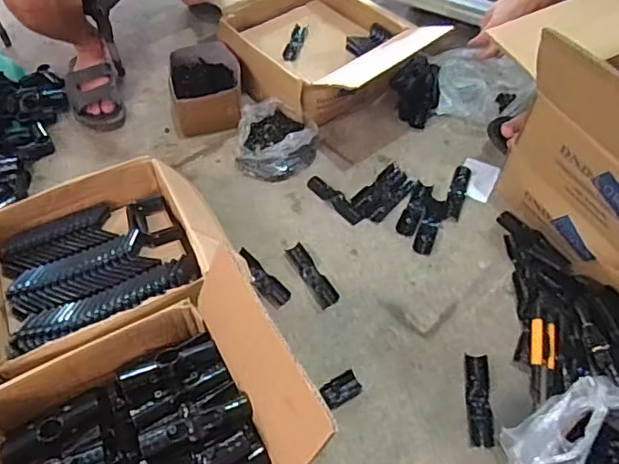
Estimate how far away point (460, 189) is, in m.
1.038
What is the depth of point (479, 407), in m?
0.787
